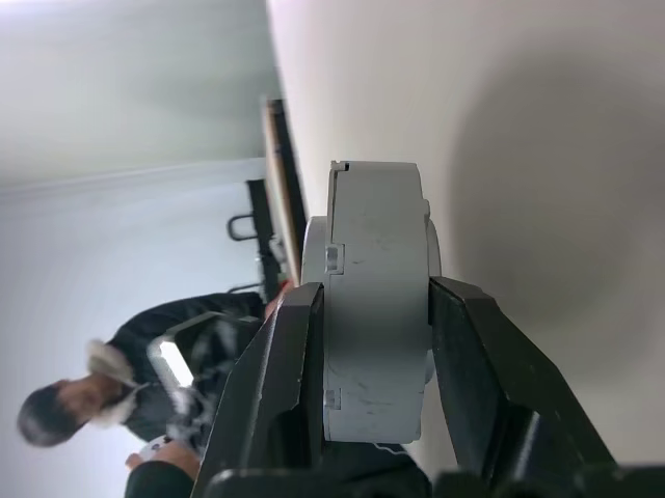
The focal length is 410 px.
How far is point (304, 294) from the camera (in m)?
0.088
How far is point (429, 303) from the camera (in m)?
0.095
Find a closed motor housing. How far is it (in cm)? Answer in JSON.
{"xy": [374, 302], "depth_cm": 9.3}
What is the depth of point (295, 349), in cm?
7.0
